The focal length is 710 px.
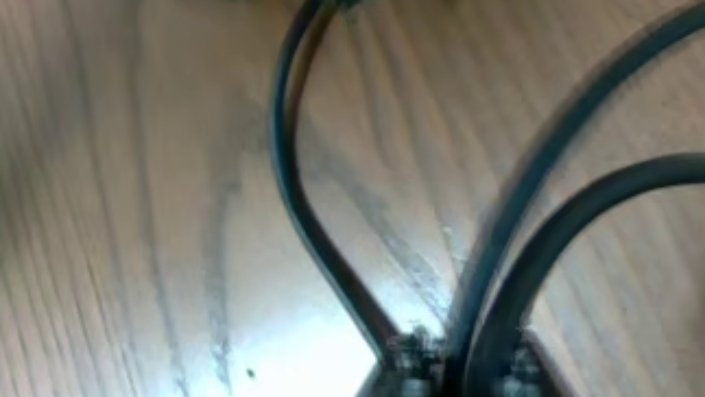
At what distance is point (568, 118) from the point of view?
0.176 metres

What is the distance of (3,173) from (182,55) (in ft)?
0.249

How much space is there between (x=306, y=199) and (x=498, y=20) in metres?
0.073

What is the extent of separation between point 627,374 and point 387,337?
6.2 cm

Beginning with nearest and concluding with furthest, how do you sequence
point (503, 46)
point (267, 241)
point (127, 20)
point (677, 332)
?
point (677, 332)
point (503, 46)
point (267, 241)
point (127, 20)

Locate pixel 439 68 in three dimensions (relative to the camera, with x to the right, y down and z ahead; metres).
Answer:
(0.024, -0.036, 0.192)

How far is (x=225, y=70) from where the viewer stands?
219 millimetres

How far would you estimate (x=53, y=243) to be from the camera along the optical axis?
239mm

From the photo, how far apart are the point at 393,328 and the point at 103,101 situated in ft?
0.397

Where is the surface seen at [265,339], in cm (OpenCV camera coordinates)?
(-2.3, 3.9, 20.6)

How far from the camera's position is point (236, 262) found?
0.211 metres

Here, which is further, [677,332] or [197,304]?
[197,304]

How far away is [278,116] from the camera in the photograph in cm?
21.0

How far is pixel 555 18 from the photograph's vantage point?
7.07 inches

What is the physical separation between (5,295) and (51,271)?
1.9 cm

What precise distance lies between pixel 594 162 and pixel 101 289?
0.152 metres

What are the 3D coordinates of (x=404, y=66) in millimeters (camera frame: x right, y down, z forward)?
(15, -37, 196)

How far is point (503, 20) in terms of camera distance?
0.185 m

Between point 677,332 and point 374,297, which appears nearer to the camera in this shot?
point 677,332

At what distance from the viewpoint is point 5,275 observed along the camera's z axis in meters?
0.246

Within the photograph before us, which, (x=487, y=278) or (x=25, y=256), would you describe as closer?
(x=487, y=278)

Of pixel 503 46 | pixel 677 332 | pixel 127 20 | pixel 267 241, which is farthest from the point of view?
pixel 127 20

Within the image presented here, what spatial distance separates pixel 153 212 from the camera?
0.225 meters
